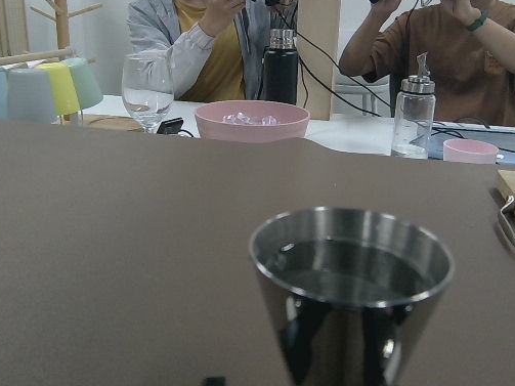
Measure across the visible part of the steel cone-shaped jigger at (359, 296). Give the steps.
Real span ~ 3.7 cm
Edges: (263, 296), (437, 296)
Span in the image = 437 - 263 = 174 px
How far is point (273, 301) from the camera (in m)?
0.104
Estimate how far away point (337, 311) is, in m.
0.093
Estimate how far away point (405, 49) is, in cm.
148.6
